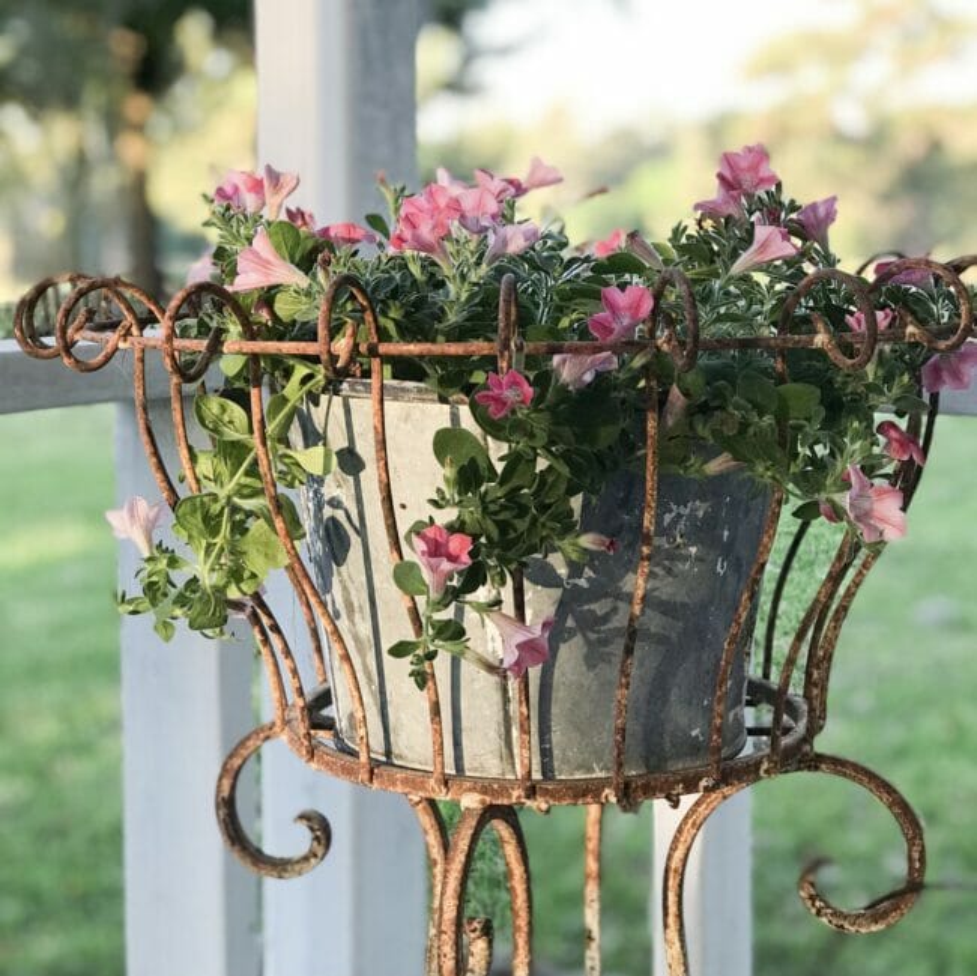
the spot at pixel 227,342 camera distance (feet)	4.3
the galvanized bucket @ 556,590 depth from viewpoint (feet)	4.3
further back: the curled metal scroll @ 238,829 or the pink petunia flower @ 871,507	curled metal scroll
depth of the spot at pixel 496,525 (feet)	4.1
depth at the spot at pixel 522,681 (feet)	4.3
